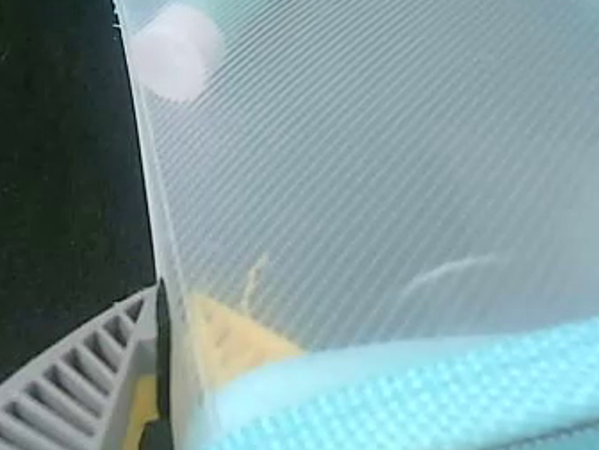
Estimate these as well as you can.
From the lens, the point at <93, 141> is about 254mm away.
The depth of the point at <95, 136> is 254mm.
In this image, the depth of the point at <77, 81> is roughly 252mm.
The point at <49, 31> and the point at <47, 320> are 92mm apart.
